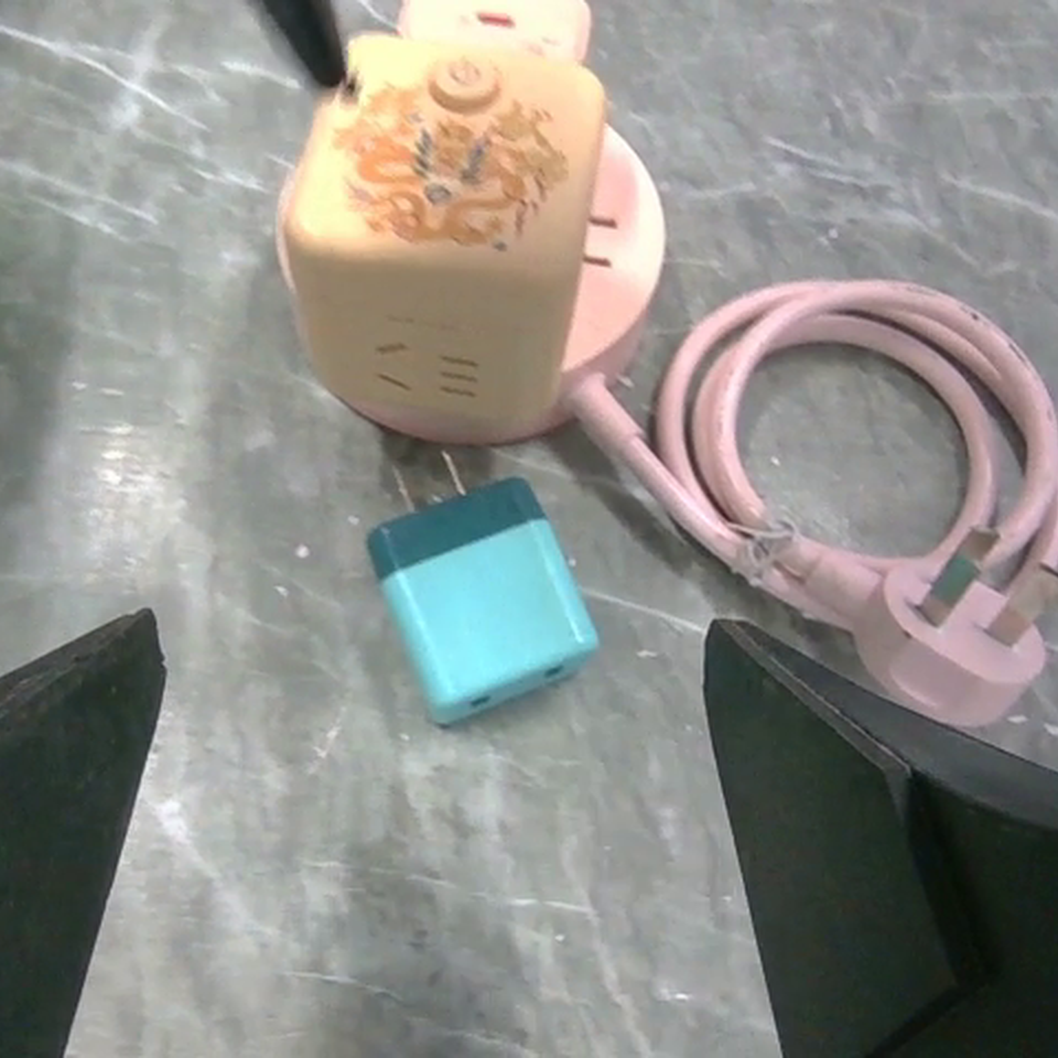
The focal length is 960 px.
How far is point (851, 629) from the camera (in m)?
0.223
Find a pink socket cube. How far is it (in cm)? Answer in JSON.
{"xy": [446, 223], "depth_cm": 17.5}
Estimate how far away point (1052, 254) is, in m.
0.284
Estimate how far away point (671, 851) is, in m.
0.218
